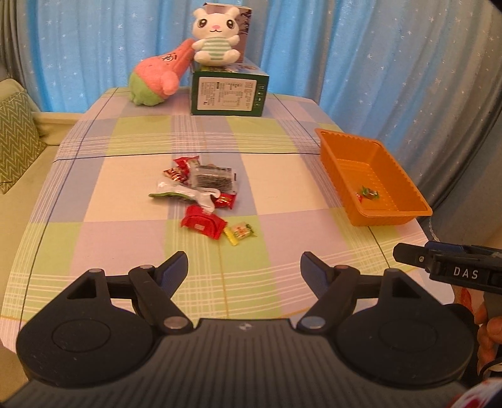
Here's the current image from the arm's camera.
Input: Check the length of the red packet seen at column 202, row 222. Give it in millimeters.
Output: 64 mm
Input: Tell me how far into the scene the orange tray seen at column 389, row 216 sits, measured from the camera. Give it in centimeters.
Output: 35.3 cm
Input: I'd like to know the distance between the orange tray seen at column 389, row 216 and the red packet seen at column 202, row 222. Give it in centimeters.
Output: 31.5 cm
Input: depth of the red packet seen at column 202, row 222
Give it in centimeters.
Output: 34.0 cm
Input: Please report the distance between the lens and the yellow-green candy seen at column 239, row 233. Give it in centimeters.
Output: 35.1 cm
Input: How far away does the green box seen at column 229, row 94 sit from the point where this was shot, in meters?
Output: 0.588 m
